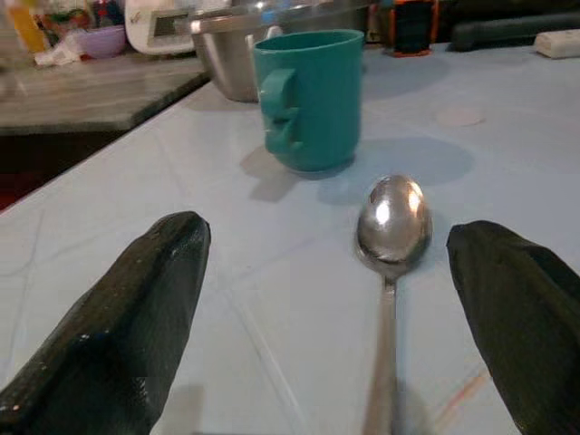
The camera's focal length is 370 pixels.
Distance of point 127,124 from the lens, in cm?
It's roughly 49.2 cm from the lens.
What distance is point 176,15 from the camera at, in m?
Its depth is about 0.797 m.
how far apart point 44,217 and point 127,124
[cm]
approx 25.1 cm
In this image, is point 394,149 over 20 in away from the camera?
no
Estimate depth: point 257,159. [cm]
The camera is 31.7 cm from point 257,159.
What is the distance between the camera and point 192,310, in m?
Point 192,310 sits about 0.090 m away.
